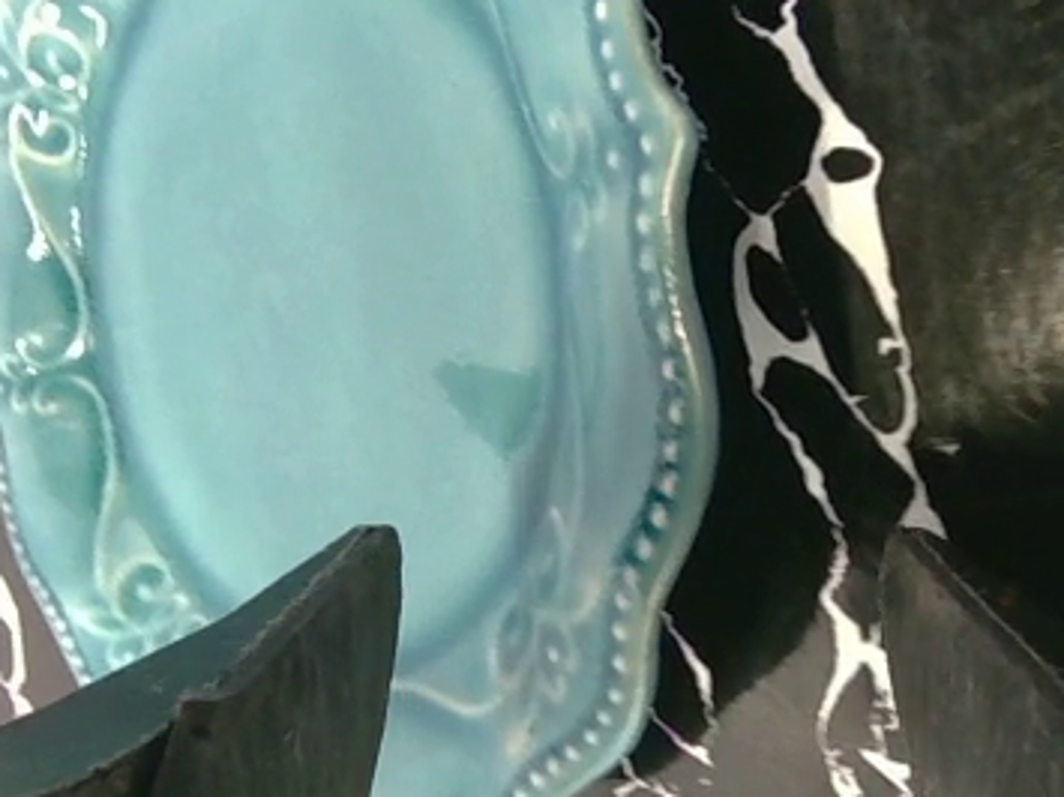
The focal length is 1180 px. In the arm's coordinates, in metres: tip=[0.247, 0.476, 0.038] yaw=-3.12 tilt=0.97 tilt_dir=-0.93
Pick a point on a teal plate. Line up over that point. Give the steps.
Teal plate: pixel (325, 139)
Spot straight below the gripper: (639, 561)
Offset right in the image ≈ -0.080 m
Offset up in the image ≈ 0.059 m
Image right, in the arm's axes = (cos(yaw), sin(yaw)) = (cos(-3.12), sin(-3.12)) = (-1.000, -0.022)
Image up, in the arm's axes = (-sin(yaw), cos(yaw)) = (0.022, -1.000)
Move = offset right * image right + offset up * image up = -0.080 * (-1.000, -0.022) + 0.059 * (0.022, -1.000) = (0.081, -0.057) m
New position = tip + move = (0.247, 0.476) + (0.081, -0.057) = (0.328, 0.419) m
Distance to move = sqrt(0.081^2 + (-0.057)^2) = 0.099 m
Already lined up (within 0.02 m)? 0.099 >= 0.02, so no
